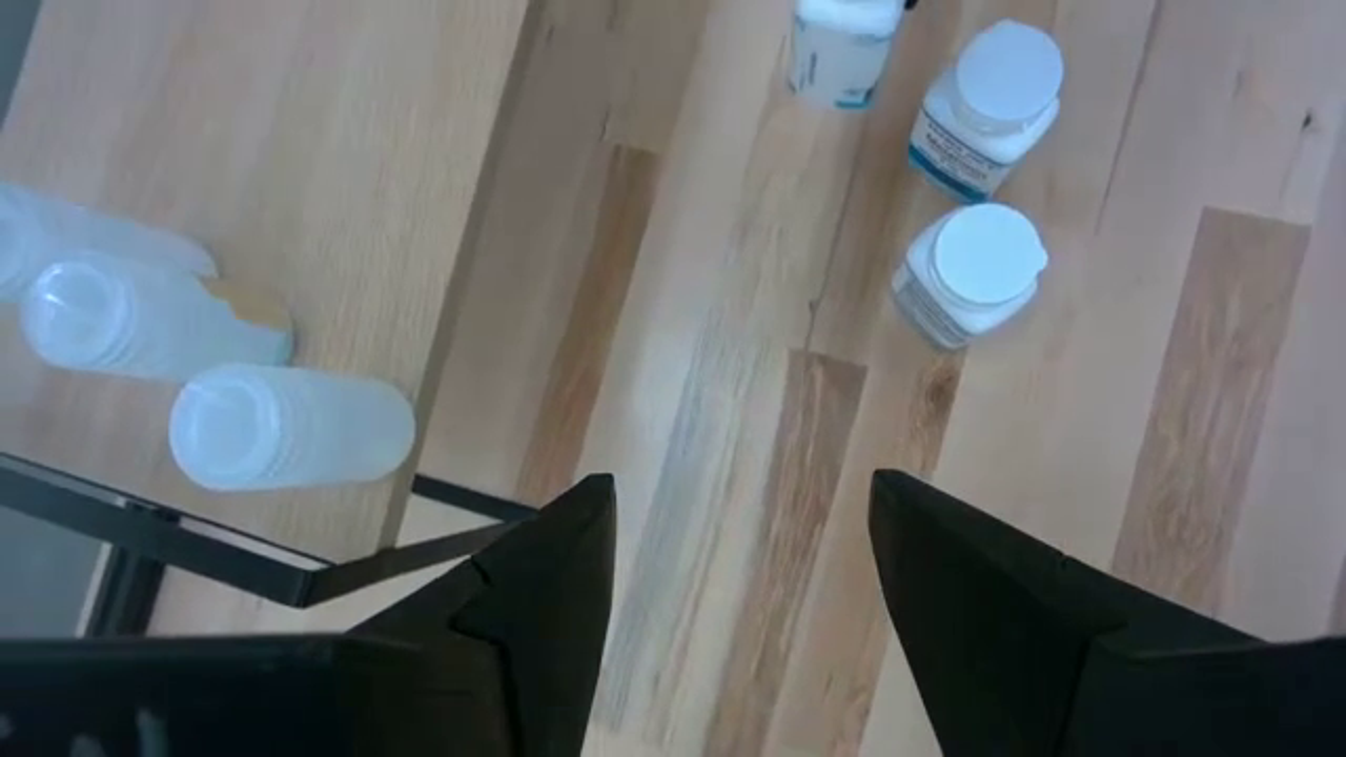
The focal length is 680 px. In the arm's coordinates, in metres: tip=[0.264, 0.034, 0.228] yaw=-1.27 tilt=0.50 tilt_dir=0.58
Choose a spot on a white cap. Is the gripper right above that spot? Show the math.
White cap: pixel (1012, 66)
Where the gripper would land: (771, 483)
Gap right in the image ≈ 0.098 m
Gap up in the image ≈ 0.161 m
Image right, in the arm's axes = (cos(yaw), sin(yaw)) = (cos(-1.27), sin(-1.27)) = (0.296, -0.955)
Image up, in the arm's axes = (-sin(yaw), cos(yaw)) = (0.955, 0.296)
Move = gap right * image right + gap up * image up = 0.098 * (0.296, -0.955) + 0.161 * (0.955, 0.296) = (0.183, -0.046) m
Goal = tip + move = (0.264, 0.034) + (0.183, -0.046) = (0.447, -0.012) m
Distance to move = sqrt(0.183^2 + (-0.046)^2) = 0.189 m
Lined up (within 0.02 m)? 0.189 >= 0.02, so no
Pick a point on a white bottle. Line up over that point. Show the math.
White bottle: pixel (993, 106)
Where the gripper would land: (771, 483)
Gap right in the image ≈ 0.091 m
Gap up in the image ≈ 0.147 m
Image right, in the arm's axes = (cos(yaw), sin(yaw)) = (cos(-1.27), sin(-1.27)) = (0.296, -0.955)
Image up, in the arm's axes = (-sin(yaw), cos(yaw)) = (0.955, 0.296)
Move = gap right * image right + gap up * image up = 0.091 * (0.296, -0.955) + 0.147 * (0.955, 0.296) = (0.167, -0.043) m
Goal = tip + move = (0.264, 0.034) + (0.167, -0.043) = (0.431, -0.009) m
Distance to move = sqrt(0.167^2 + (-0.043)^2) = 0.172 m
Lined up before moving (within 0.02 m)? 0.172 >= 0.02, so no
